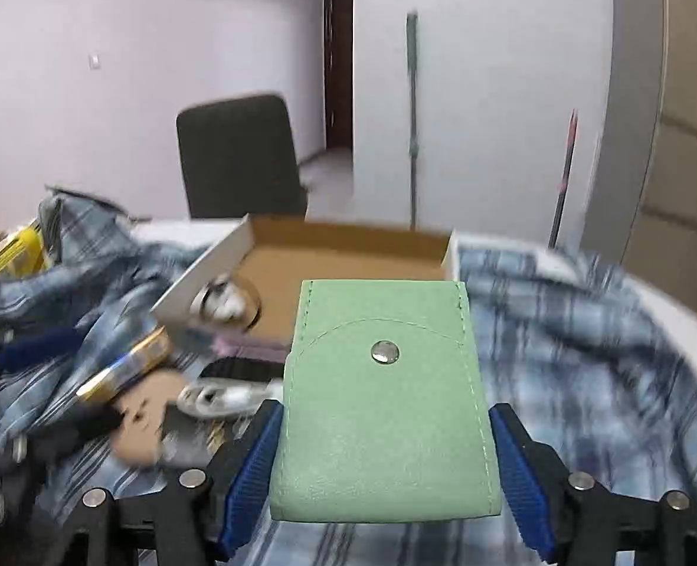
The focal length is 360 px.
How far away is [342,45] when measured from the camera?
3417mm

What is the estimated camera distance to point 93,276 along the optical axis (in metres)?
0.317

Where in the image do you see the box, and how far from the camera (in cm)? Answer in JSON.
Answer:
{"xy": [349, 249], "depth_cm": 40.5}

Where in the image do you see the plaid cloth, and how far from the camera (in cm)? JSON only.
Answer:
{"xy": [590, 367], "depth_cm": 24.6}

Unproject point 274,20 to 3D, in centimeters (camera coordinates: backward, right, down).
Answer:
(-258.0, -71.7, -234.9)

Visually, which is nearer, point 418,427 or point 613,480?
point 418,427

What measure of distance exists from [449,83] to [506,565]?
1368 mm

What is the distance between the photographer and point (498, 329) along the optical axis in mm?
303

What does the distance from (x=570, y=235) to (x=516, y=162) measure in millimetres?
378

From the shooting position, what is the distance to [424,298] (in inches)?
5.60

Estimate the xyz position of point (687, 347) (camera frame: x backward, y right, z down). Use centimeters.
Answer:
(-25.6, 36.0, 6.1)

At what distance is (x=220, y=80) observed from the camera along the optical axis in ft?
7.337

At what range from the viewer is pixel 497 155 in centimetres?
122.0

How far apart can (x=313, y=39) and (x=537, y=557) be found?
428.3 centimetres

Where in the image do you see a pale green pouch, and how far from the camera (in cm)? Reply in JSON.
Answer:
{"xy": [384, 409], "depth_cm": 11.0}

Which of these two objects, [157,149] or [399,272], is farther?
[157,149]

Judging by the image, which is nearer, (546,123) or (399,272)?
(399,272)

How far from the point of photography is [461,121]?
1.202 metres

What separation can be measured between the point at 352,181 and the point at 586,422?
320.0 cm

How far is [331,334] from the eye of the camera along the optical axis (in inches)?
5.26
